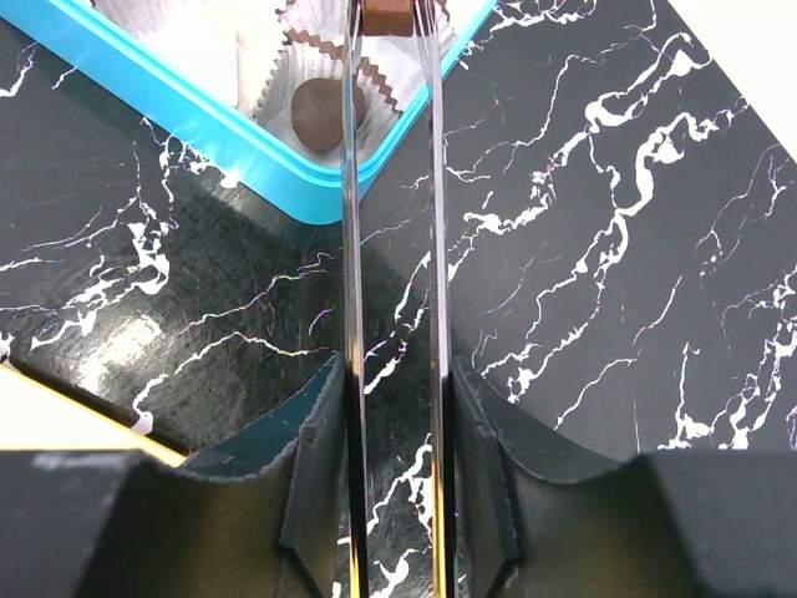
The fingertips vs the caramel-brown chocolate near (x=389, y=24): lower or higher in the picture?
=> lower
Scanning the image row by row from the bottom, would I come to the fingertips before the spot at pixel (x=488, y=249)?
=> yes
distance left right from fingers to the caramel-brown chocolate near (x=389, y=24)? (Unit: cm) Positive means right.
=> -0.2
